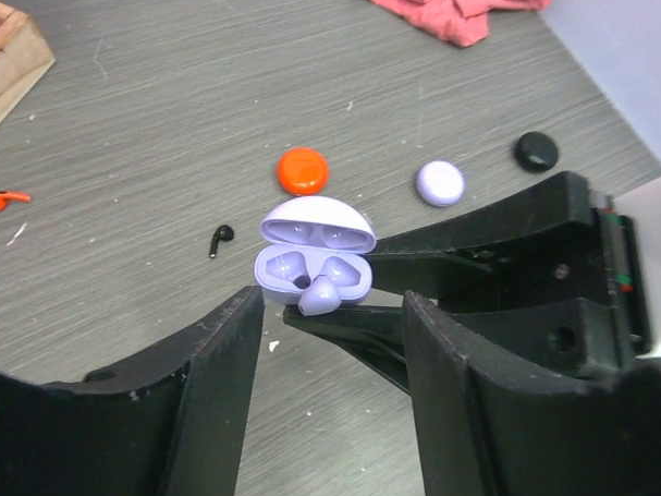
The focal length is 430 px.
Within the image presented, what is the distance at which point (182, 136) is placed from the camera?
1.400ft

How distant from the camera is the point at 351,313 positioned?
0.568 feet

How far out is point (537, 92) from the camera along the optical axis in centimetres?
52.4

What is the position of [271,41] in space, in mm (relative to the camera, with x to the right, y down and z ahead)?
(-67, -236, 490)

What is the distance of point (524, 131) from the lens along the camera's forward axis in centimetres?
49.6

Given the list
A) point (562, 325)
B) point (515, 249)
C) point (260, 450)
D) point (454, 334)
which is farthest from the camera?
point (260, 450)

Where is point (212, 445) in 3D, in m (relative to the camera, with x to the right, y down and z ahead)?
(-0.026, 0.044, 0.095)

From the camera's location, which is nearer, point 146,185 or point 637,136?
point 146,185

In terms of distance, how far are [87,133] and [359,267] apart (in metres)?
0.362

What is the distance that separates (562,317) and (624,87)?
0.566 m

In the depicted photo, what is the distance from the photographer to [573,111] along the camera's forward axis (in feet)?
1.709

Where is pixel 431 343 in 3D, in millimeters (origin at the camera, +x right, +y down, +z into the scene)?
(25, 24, 106)

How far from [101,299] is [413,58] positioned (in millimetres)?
428

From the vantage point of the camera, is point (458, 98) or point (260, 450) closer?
point (260, 450)

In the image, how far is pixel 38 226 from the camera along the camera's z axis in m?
0.372

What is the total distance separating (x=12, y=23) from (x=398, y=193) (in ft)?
1.263

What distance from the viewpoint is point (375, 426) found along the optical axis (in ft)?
1.148

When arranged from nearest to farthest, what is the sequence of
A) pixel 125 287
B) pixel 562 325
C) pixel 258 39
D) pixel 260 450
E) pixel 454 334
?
pixel 454 334 → pixel 562 325 → pixel 260 450 → pixel 125 287 → pixel 258 39

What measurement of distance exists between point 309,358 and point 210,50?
350mm

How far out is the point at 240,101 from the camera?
452 mm

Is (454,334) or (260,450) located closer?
(454,334)

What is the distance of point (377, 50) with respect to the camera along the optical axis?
509 millimetres

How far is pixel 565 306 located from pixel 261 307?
0.101 meters
